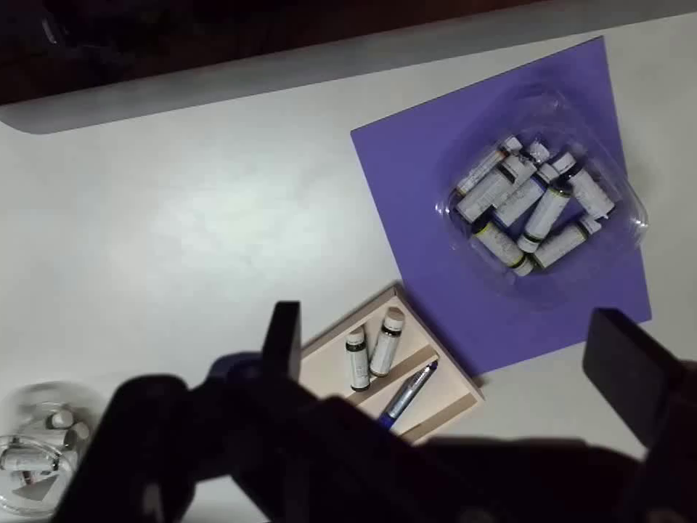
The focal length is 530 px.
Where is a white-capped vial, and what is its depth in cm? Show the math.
Position in the image: (584, 227)
Edges: (535, 261), (595, 221)
Apparent size = √((595 - 535)² + (261 - 221)²) = 72 px
True size ≈ 7.3 cm
Depth = focal length · true size / apparent size = 530 · 7.3 / 72 = 53.7 cm
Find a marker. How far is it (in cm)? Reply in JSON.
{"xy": [413, 383], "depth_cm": 63.5}
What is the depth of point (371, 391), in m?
0.639
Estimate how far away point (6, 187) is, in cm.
56.7
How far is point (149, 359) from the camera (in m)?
0.643
